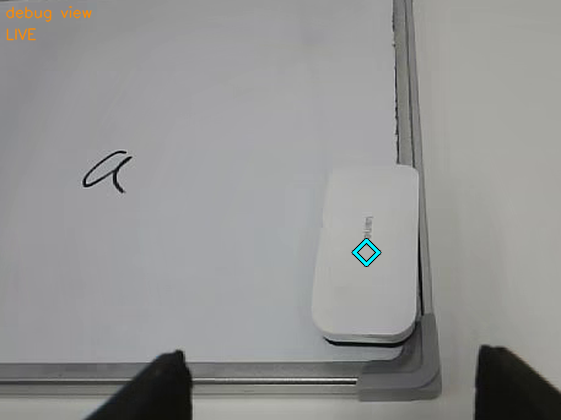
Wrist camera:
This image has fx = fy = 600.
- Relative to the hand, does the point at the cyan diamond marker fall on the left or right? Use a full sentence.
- To center on the point at the cyan diamond marker, the arm must translate right.
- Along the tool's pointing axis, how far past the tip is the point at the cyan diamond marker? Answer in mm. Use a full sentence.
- The axial distance from the jaws to the point at the cyan diamond marker is 250 mm.
